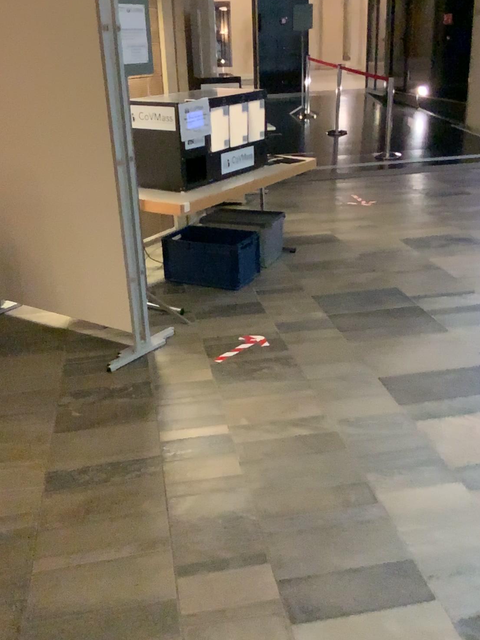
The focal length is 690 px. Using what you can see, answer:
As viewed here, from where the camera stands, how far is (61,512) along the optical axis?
2521mm

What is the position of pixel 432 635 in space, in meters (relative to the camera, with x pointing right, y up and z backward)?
(0.53, -0.88, -1.93)

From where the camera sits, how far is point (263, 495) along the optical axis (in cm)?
256

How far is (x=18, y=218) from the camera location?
394cm

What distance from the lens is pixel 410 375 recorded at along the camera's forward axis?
3.40 metres

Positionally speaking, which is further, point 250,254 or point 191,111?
point 250,254

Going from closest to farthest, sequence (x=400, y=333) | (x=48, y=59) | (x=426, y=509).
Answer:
1. (x=426, y=509)
2. (x=48, y=59)
3. (x=400, y=333)

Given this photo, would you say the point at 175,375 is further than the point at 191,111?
No

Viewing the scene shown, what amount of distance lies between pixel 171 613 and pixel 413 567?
29.8 inches

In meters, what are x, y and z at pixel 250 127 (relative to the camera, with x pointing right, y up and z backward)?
(0.07, 1.34, -4.78)

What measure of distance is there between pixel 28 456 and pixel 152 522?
0.72 metres

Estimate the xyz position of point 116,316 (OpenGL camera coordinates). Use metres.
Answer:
(-0.66, 0.02, -3.71)

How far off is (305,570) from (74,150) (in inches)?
92.6

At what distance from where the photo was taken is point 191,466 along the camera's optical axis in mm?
2763

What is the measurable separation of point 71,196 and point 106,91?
635mm

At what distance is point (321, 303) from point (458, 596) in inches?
98.2

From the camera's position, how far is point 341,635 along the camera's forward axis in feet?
6.39

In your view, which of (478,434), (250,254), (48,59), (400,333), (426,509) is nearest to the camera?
(426,509)

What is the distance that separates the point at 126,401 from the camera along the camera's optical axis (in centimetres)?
328

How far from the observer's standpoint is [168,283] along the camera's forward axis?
4.83 m

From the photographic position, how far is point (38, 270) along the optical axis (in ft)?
13.1

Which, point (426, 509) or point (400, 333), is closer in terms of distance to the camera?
point (426, 509)

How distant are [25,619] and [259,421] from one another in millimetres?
1315
